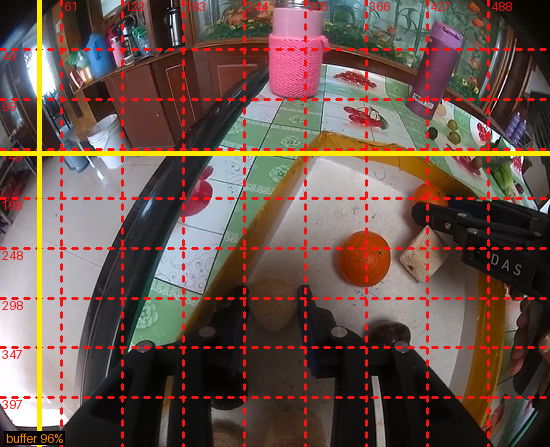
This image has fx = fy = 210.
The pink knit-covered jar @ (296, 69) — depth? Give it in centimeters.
21.7 centimetres
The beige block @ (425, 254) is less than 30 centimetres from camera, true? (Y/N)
Y
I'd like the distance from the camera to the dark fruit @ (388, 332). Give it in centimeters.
9.9 centimetres
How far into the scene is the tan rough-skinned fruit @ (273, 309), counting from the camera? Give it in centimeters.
10.8 centimetres
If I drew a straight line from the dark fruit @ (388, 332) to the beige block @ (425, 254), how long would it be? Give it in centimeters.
5.7 centimetres
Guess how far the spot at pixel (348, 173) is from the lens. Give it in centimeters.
18.2 centimetres
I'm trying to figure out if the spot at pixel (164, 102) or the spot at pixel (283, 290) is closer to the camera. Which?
The spot at pixel (283, 290)
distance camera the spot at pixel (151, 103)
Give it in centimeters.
92.5 centimetres
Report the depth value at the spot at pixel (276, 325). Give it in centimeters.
10.7 centimetres
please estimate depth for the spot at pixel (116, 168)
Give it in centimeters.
129.4 centimetres
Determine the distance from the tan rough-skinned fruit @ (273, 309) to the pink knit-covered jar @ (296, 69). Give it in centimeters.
28.8 centimetres
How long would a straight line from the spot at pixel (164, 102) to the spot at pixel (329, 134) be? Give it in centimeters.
126.1 centimetres
